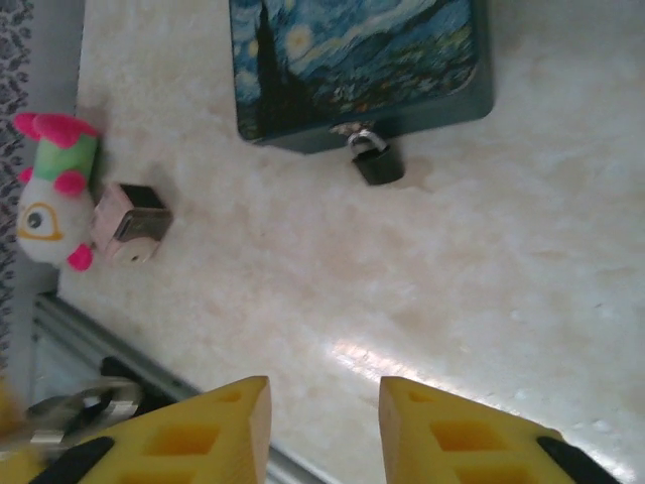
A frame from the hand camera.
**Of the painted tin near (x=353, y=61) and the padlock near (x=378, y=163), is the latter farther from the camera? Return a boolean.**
true

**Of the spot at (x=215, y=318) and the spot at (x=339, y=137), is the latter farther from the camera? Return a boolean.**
false

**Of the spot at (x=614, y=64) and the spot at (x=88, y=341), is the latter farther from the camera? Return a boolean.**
true

